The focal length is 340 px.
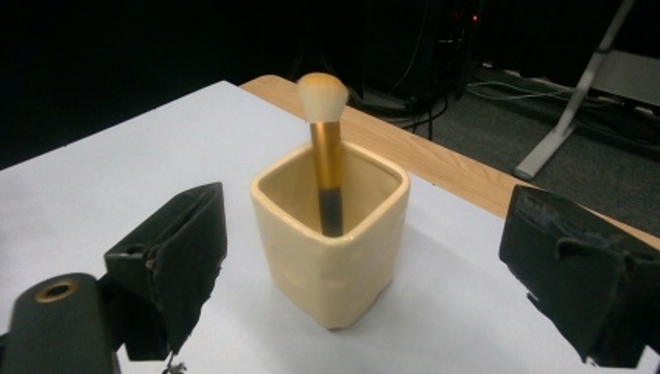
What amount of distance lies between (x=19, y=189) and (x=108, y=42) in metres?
0.717

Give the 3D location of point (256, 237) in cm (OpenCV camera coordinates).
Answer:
(-7.0, 4.9, 32.3)

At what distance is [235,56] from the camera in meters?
1.297

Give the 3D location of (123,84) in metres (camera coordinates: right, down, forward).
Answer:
(-0.610, -0.302, 0.998)

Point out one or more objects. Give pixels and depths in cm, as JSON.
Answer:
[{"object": "makeup brush", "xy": [326, 147], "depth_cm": 23.2}, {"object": "cream square cup", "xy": [332, 242], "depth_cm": 17.9}]

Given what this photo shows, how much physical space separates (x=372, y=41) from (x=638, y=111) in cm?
129.4

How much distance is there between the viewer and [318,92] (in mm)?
219

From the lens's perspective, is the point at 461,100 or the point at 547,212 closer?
the point at 547,212

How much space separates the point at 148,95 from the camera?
3.516ft

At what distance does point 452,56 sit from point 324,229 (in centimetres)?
161.0

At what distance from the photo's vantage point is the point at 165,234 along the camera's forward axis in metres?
0.068

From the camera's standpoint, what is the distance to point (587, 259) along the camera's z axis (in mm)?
66

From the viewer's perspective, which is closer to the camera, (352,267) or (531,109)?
(352,267)

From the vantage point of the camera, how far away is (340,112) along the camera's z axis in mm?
230

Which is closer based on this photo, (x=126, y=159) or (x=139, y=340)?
(x=139, y=340)

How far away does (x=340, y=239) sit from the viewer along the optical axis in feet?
0.590

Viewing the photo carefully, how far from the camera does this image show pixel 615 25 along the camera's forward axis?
1.146m

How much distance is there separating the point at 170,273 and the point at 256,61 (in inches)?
57.30
